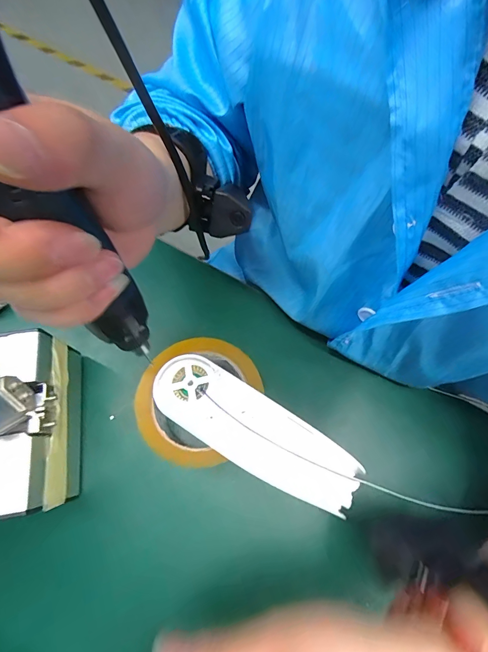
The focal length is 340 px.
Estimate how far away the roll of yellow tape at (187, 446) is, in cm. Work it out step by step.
Opposite edges: (229, 343), (165, 460)
Physical span ≈ 11.7 cm
Apparent span = √((229 - 165)² + (460 - 343)²) = 133 px
Distance from the camera = focal length × physical span / apparent span = 340 × 11.7 / 133 = 29.9 cm
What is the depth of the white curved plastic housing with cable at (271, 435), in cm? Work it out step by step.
Opposite edges: (158, 371), (352, 498)
Physical span ≈ 17.9 cm
Apparent span = √((352 - 158)² + (498 - 371)²) = 232 px
Distance from the camera = focal length × physical span / apparent span = 340 × 17.9 / 232 = 26.2 cm
